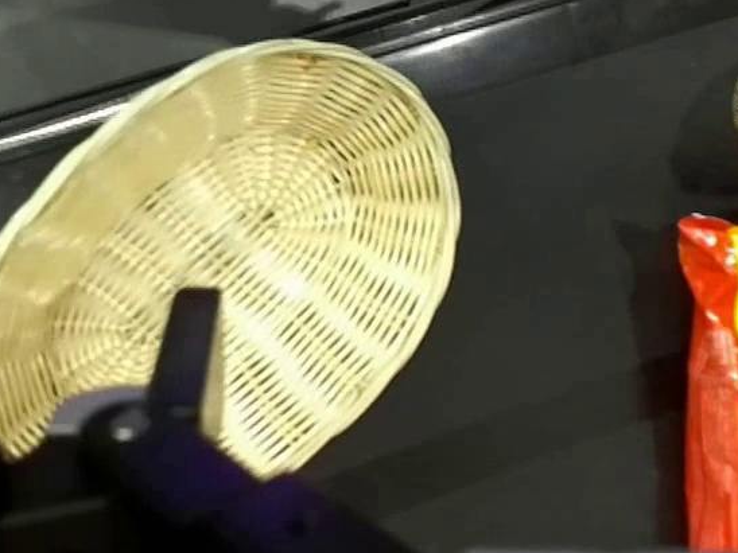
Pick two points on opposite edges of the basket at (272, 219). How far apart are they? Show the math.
True size ≈ 18.6 cm
Opposite edges: (0, 234), (451, 271)
Apparent size = √((451 − 0)² + (271 − 234)²) = 453 px
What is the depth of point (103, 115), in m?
0.46
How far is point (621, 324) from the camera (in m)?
0.50
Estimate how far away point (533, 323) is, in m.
0.49
